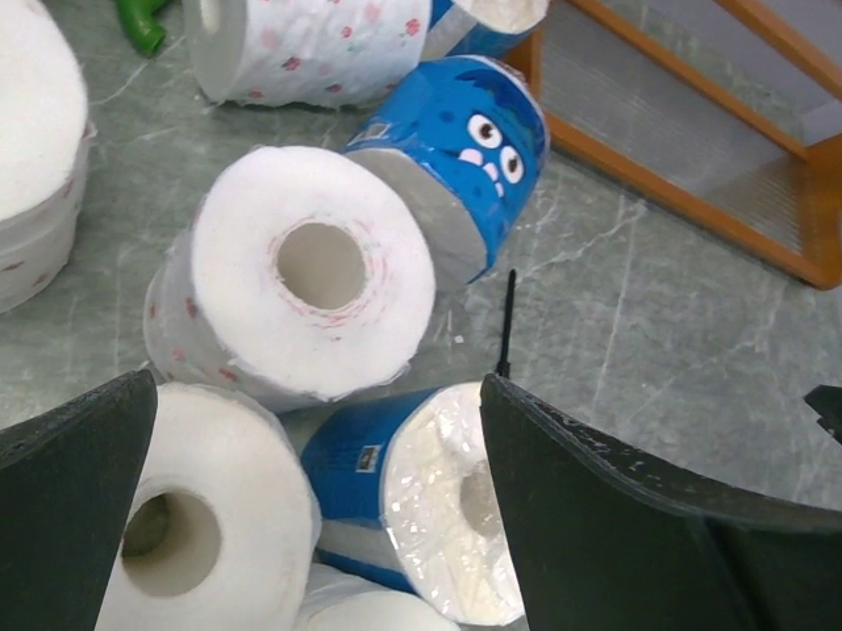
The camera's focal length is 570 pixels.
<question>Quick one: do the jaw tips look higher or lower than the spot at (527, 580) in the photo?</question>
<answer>The jaw tips are higher in the photo.</answer>
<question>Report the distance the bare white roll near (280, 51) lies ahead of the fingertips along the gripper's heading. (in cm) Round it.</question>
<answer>It's 22 cm.</answer>
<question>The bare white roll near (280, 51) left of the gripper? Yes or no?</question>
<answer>Yes.</answer>
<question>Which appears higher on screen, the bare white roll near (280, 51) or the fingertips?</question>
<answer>In the picture, the bare white roll near (280, 51) appears higher than the fingertips.</answer>
